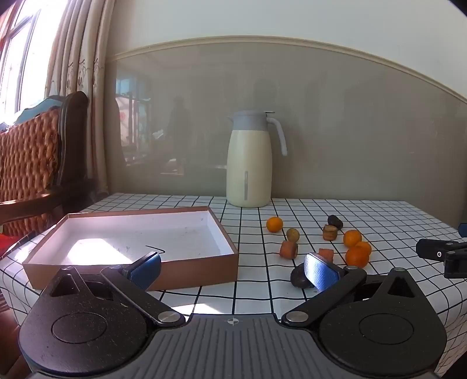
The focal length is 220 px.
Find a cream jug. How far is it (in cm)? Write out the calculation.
Position in the image: (249, 158)
Opposite edges: (250, 208), (261, 111)
Span in pixels = √((261 - 250)² + (208 - 111)²) = 98 px
Actual span ≈ 27.5 cm
Distance = focal length × actual span / span in pixels = 220 × 27.5 / 98 = 61.7 cm
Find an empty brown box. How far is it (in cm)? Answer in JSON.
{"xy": [131, 242], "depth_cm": 39.1}
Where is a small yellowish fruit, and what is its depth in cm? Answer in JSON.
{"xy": [292, 235], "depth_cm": 41.3}
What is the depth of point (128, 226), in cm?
43.5
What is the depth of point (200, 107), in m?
0.690
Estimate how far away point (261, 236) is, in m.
0.449
